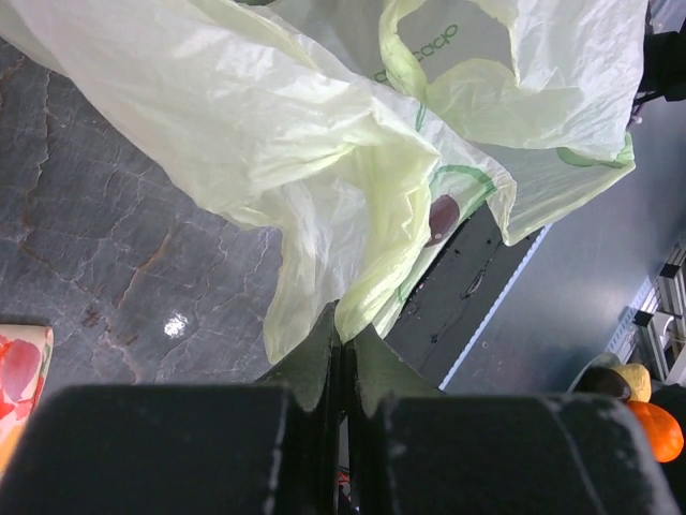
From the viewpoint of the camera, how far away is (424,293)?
42.5 cm

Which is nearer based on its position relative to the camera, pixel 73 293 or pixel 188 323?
pixel 73 293

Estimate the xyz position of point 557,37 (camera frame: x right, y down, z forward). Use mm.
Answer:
(96, -102, 190)

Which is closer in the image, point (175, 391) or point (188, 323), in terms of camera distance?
point (175, 391)

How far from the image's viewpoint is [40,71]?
8.43 inches

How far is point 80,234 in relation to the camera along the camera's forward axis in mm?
241

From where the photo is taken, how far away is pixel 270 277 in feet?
1.050

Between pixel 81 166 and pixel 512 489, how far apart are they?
0.885 feet

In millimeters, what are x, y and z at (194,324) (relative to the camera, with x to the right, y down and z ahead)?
(-109, 46, 294)

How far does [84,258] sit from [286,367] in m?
0.213

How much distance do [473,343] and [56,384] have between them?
40.2cm

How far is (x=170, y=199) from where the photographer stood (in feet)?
0.871

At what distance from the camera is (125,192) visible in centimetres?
25.0

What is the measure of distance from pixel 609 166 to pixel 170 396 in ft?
0.886

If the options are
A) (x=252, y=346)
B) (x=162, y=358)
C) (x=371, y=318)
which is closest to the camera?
(x=371, y=318)

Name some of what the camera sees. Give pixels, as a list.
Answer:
- film (345,335)

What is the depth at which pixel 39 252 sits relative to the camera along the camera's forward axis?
0.760 ft

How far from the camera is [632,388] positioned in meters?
0.631
